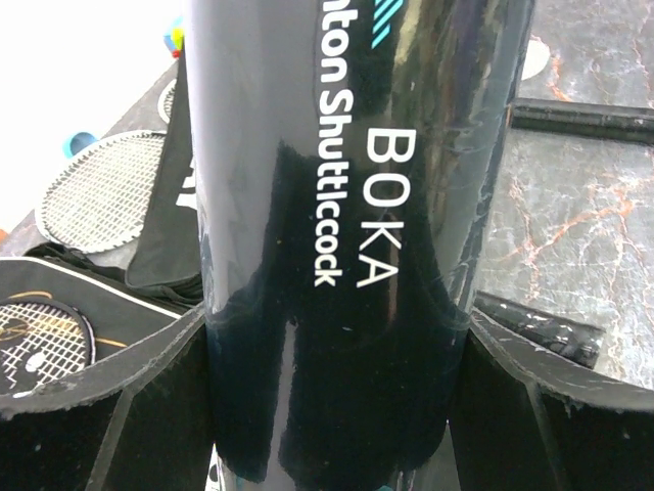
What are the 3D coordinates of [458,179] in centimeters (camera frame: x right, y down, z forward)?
(2.3, -1.2, 7.7)

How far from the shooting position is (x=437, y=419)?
0.102 metres

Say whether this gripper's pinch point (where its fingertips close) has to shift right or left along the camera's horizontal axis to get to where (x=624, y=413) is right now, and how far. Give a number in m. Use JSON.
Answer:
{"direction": "right", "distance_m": 0.034}

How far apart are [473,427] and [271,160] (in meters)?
0.084

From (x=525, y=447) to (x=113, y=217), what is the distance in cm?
51.8

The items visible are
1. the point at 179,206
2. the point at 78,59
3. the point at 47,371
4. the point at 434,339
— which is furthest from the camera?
the point at 78,59

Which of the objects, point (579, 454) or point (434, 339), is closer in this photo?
point (579, 454)

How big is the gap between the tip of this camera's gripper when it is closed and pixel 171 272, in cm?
27.7

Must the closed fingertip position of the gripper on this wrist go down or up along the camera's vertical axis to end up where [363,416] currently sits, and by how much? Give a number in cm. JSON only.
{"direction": "down", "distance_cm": 1.7}

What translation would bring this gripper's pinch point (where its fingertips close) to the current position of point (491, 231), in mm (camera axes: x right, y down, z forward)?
(126, -30, 195)

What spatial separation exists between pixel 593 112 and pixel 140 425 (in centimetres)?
41.1

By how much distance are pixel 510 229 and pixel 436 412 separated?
0.270 meters

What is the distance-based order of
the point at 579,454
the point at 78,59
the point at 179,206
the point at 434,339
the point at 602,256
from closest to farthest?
the point at 579,454 < the point at 434,339 < the point at 602,256 < the point at 179,206 < the point at 78,59

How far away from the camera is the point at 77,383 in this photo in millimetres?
78

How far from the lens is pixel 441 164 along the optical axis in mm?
74

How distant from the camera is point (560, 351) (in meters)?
0.256

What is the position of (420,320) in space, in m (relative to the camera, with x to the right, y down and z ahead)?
(0.018, 0.015, 0.086)

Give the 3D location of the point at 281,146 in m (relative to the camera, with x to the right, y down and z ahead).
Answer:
(-0.008, -0.016, 0.074)

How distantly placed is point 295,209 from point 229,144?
17 millimetres

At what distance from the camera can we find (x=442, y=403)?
101mm

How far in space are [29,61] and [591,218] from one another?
0.678 metres

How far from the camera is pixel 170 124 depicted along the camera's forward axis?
21.58 inches

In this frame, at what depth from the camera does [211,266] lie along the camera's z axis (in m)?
0.096

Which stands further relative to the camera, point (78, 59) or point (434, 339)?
point (78, 59)

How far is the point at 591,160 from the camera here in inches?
13.98

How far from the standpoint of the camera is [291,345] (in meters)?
0.088
